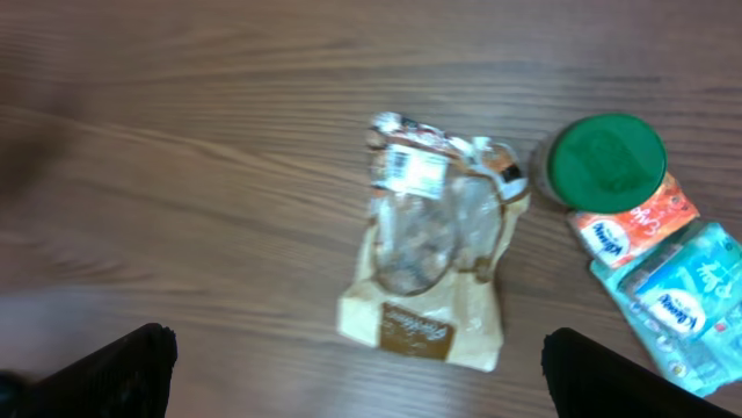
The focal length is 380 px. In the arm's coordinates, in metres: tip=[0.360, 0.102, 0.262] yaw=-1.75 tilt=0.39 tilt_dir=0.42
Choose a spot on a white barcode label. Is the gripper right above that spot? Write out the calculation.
White barcode label: at (415, 167)
Where the gripper would land: (431, 220)
Offset right in the image ≈ -0.014 m
Offset up in the image ≈ 0.045 m
Image right, in the arm's axes = (cos(yaw), sin(yaw)) = (cos(-1.75), sin(-1.75)) = (-0.178, -0.984)
Image up, in the arm's axes = (-sin(yaw), cos(yaw)) = (0.984, -0.178)
Move = offset right × image right + offset up × image up = -0.014 × (-0.178, -0.984) + 0.045 × (0.984, -0.178) = (0.047, 0.006) m
New position = tip + move = (0.360, 0.102) + (0.047, 0.006) = (0.407, 0.108) m
Distance to move = √(0.047² + 0.006²) = 0.047 m
Lined up (within 0.02 m)? 0.047 ≥ 0.02, so no
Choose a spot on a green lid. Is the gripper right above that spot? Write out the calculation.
Green lid: at (606, 168)
Where the gripper would land: (431, 220)
Offset right in the image ≈ 0.114 m
Offset up in the image ≈ 0.045 m
Image right, in the arm's axes = (cos(yaw), sin(yaw)) = (cos(-1.75), sin(-1.75)) = (-0.178, -0.984)
Image up, in the arm's axes = (-sin(yaw), cos(yaw)) = (0.984, -0.178)
Move = offset right × image right + offset up × image up = 0.114 × (-0.178, -0.984) + 0.045 × (0.984, -0.178) = (0.024, -0.120) m
New position = tip + move = (0.360, 0.102) + (0.024, -0.120) = (0.384, -0.018) m
Distance to move = √(0.024² + (-0.120)²) = 0.122 m
Lined up (within 0.02 m)? 0.122 ≥ 0.02, so no
